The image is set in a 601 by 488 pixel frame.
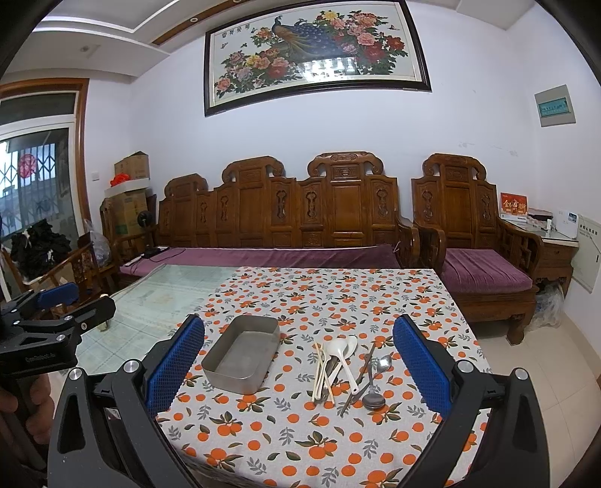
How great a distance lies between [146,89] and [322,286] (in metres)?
2.78

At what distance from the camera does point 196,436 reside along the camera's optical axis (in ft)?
0.93

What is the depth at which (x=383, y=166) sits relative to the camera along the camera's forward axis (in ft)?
4.68

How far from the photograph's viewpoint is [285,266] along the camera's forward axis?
1.28 meters

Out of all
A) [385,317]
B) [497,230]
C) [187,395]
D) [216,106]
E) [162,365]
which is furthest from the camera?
[216,106]

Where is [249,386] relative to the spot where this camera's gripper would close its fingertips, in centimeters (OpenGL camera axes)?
(-9.5, -21.9, -25.4)

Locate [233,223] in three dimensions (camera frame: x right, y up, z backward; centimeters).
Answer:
(-51.5, 23.4, -176.0)

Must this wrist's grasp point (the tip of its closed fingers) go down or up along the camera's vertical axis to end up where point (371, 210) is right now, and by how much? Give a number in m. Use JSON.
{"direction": "up", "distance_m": 0.324}

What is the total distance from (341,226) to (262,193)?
0.64 metres

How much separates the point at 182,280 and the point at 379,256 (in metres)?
1.07

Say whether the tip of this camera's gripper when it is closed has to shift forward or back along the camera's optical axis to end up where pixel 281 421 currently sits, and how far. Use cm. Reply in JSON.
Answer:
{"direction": "forward", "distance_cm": 19.9}

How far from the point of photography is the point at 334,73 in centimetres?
129.1

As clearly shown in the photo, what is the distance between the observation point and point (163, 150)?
185.0cm

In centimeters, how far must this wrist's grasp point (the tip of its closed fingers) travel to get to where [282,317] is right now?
54.7

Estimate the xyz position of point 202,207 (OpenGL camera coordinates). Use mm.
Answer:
(-823, 389, -1833)

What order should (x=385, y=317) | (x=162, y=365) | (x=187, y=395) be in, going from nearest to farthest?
1. (x=162, y=365)
2. (x=187, y=395)
3. (x=385, y=317)

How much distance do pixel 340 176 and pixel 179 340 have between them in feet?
5.16

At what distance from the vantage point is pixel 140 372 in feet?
0.21

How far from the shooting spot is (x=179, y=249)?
5.968 feet

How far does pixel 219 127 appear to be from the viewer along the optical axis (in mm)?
1648

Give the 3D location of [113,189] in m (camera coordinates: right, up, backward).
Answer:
(-1.807, 0.619, -1.649)

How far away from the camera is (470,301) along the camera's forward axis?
0.85 m

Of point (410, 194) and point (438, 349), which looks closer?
point (438, 349)

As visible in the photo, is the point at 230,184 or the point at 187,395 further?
the point at 230,184

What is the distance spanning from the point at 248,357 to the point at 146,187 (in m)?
2.19

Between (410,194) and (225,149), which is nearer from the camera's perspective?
(410,194)

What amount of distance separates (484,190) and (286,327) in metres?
1.63
